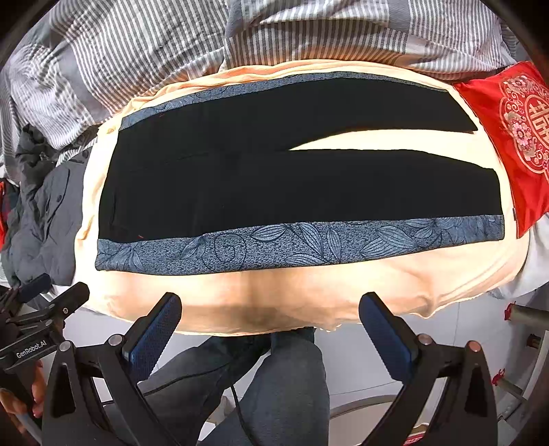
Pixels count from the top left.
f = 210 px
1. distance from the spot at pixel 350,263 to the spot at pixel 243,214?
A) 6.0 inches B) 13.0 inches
A)
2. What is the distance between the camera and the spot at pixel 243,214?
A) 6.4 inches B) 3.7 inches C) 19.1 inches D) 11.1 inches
D)
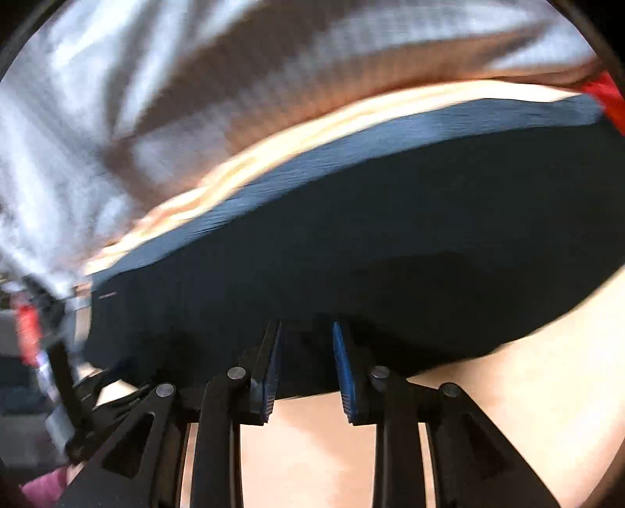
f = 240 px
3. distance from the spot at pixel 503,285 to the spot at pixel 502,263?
0.6 inches.
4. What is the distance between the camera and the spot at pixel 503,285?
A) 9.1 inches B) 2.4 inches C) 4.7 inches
C)
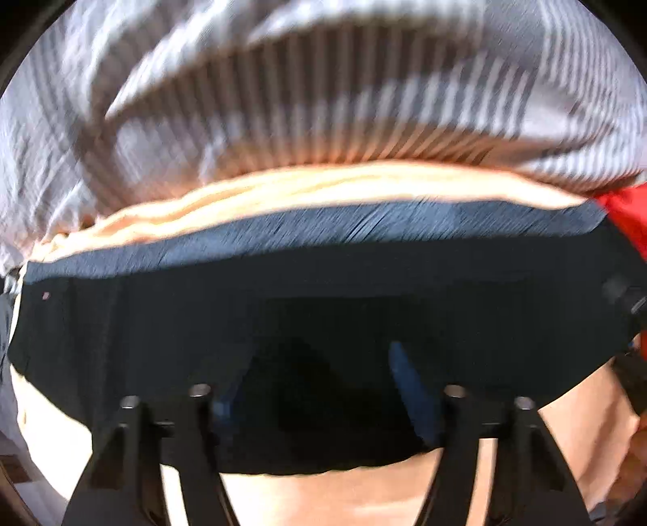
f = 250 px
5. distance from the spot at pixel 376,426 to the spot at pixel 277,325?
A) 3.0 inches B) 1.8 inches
A)
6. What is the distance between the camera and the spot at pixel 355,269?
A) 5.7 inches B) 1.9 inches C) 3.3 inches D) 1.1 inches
A)
